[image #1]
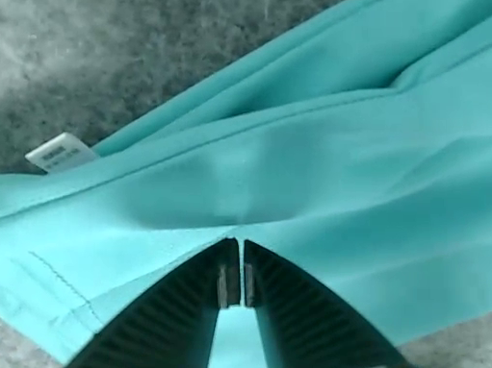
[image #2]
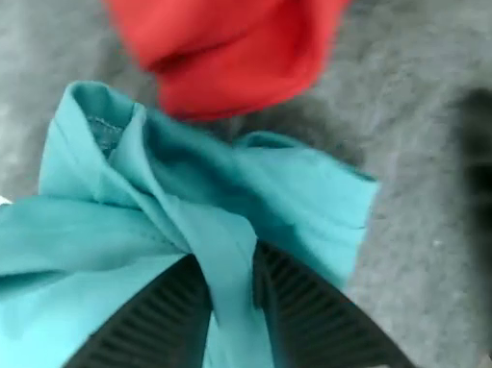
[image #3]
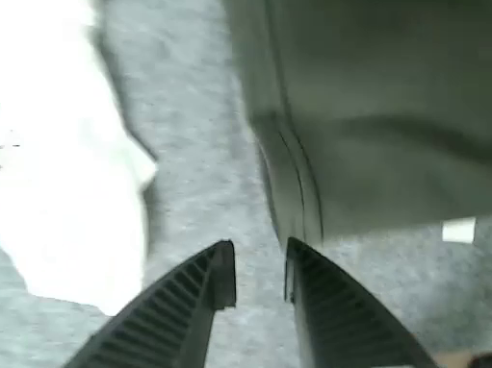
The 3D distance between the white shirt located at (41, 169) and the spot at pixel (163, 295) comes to 12.2 cm.
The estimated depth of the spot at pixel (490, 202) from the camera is 21.5 cm.
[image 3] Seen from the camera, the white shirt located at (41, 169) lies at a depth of 19.8 cm.
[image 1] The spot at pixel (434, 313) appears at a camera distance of 17.4 cm.
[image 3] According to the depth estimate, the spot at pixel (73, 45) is 18.0 cm from the camera.
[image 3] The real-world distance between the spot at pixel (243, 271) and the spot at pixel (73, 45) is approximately 13.7 cm.
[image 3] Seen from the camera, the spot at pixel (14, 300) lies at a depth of 25.1 cm.
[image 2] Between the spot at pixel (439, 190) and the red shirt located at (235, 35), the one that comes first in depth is the red shirt located at (235, 35).
